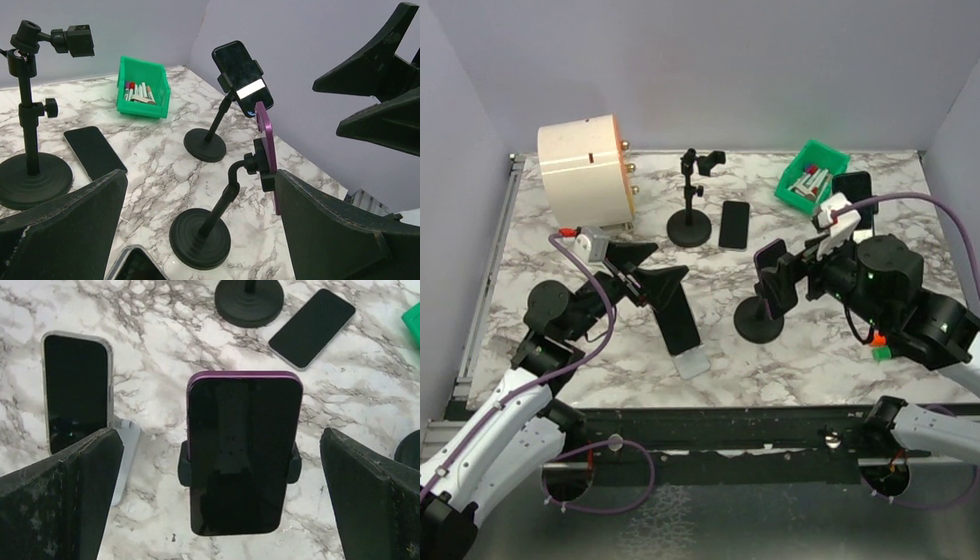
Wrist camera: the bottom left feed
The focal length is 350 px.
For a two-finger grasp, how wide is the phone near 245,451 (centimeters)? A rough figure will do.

about 8 centimeters

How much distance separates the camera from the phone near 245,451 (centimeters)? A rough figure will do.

about 23 centimeters

